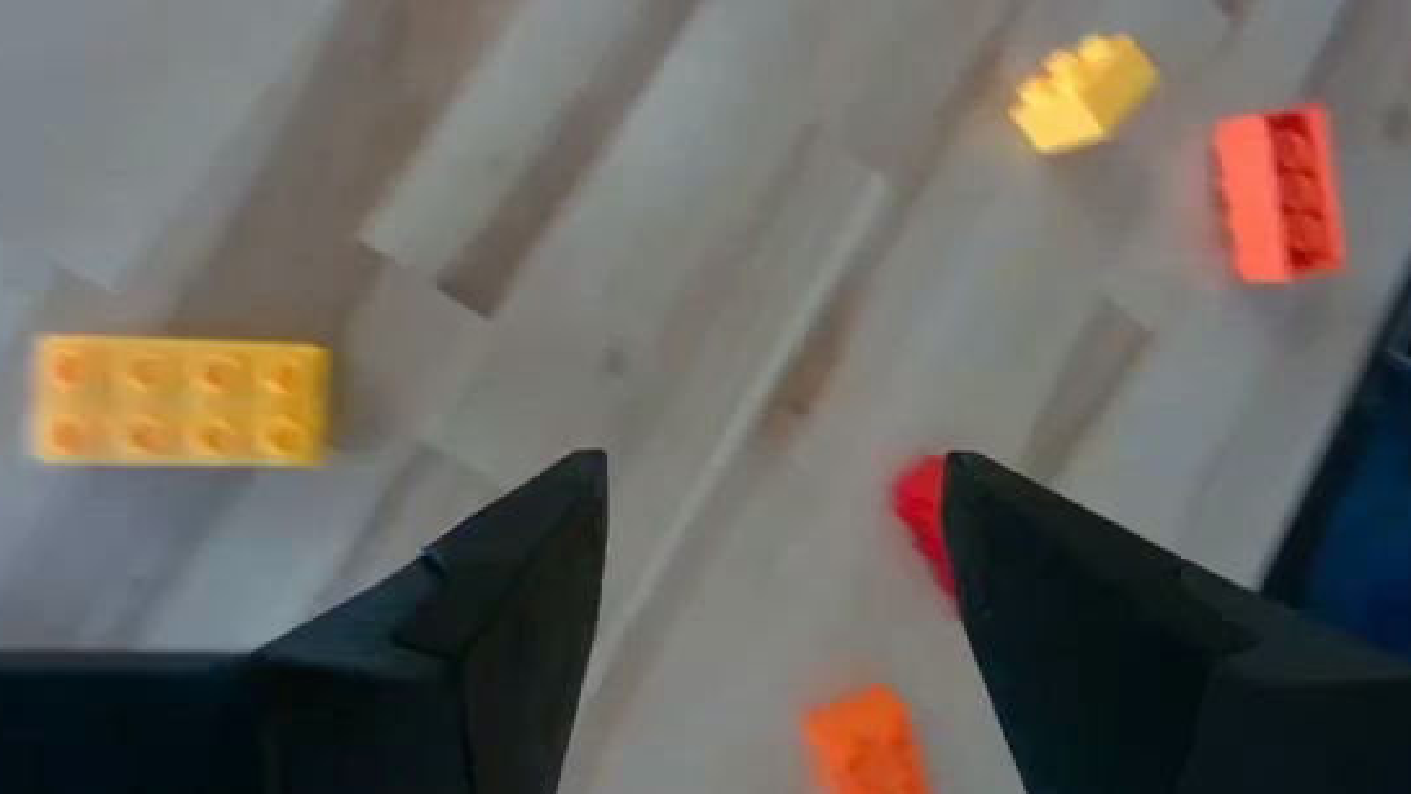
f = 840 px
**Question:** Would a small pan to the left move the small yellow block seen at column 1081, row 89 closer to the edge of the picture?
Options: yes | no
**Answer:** yes

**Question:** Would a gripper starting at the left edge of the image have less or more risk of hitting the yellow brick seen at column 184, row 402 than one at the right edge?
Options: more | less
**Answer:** more

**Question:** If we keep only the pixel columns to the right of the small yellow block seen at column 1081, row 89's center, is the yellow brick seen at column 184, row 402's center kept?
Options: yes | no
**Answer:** no

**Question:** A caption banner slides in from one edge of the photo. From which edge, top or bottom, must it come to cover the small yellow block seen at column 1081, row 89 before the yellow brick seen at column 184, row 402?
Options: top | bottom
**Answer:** top

